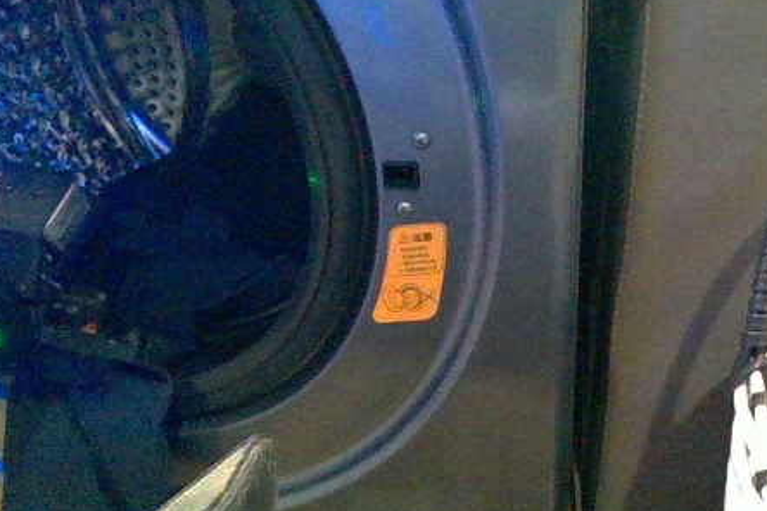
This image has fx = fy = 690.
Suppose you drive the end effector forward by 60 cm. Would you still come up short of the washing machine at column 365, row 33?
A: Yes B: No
B
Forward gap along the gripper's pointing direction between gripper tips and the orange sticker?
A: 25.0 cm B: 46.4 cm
A
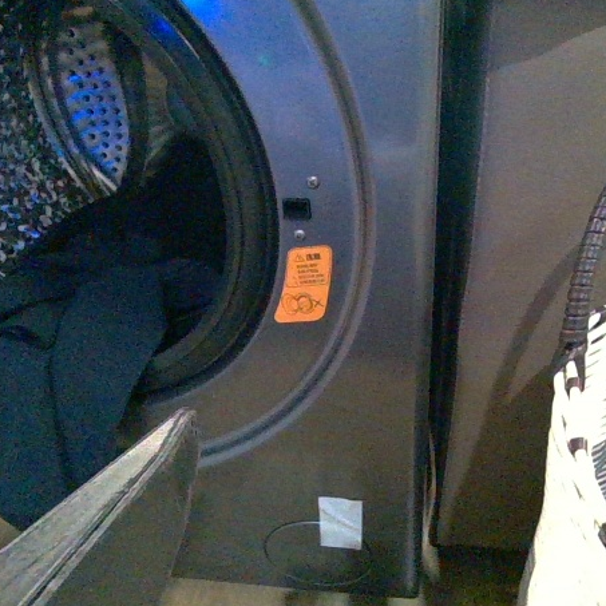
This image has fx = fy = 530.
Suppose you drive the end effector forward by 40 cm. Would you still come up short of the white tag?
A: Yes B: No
B
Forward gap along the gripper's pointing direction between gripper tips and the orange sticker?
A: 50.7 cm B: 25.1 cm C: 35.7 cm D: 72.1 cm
B
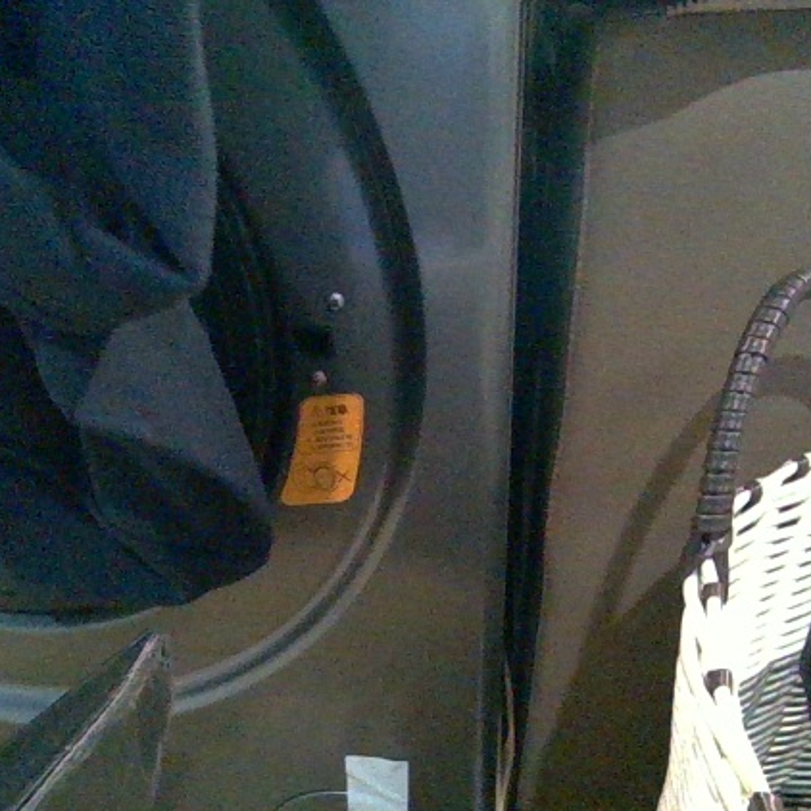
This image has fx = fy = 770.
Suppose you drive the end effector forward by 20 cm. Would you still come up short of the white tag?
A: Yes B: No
A
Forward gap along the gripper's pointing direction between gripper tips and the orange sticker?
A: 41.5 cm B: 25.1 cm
B
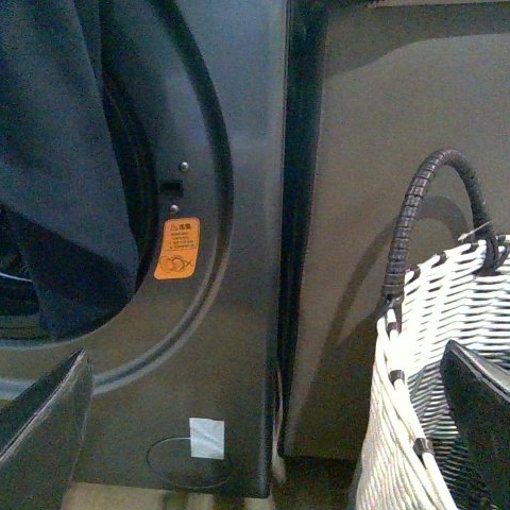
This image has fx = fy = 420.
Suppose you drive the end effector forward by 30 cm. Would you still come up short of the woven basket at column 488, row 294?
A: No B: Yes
A
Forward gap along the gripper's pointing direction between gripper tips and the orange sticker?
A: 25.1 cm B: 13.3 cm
A
